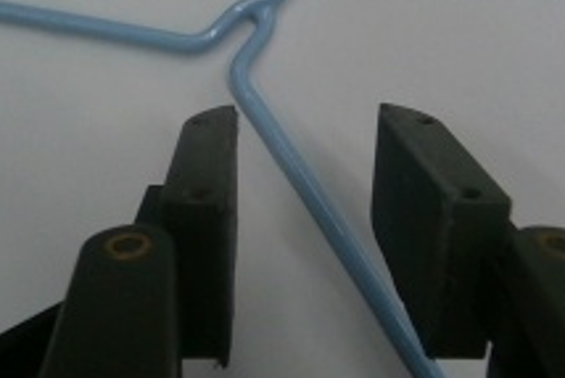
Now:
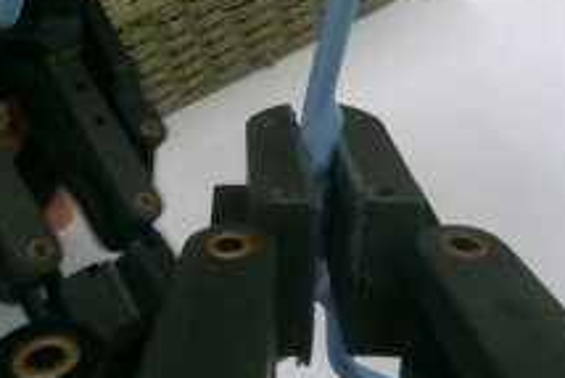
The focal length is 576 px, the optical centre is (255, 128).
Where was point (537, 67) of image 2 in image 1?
out of view
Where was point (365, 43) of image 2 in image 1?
out of view
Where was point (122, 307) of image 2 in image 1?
moved
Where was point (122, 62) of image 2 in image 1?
moved
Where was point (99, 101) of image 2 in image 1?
moved
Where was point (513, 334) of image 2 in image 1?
on the gripper
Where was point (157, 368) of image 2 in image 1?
on the gripper
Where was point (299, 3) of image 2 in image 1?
out of view
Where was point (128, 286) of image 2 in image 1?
moved
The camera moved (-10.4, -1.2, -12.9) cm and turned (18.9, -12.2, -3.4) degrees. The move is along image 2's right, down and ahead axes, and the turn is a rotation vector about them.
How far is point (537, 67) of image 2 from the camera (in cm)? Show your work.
Match in image 1: out of view, so can't triangulate
Estimated depth ≈ 32.0 cm
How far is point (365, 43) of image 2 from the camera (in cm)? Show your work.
Match in image 1: out of view, so can't triangulate
Estimated depth ≈ 35.5 cm
